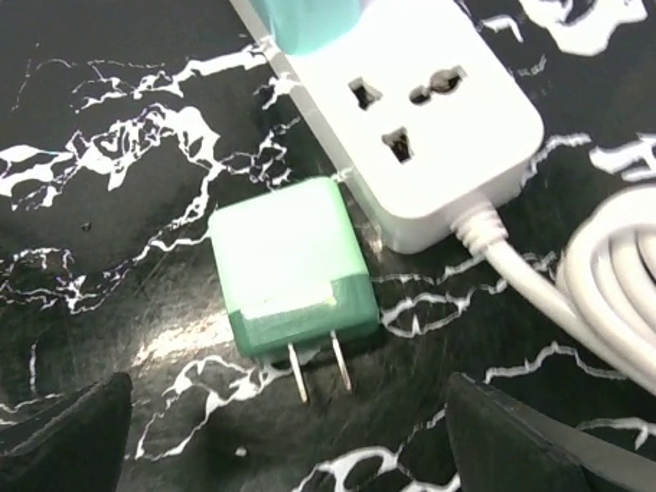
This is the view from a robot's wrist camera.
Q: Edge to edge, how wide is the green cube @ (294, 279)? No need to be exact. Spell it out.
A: Four centimetres
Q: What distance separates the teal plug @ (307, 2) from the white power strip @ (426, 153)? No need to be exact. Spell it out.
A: Five centimetres
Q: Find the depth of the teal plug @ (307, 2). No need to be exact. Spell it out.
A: Fifteen centimetres
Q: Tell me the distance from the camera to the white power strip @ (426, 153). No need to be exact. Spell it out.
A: Fifteen centimetres
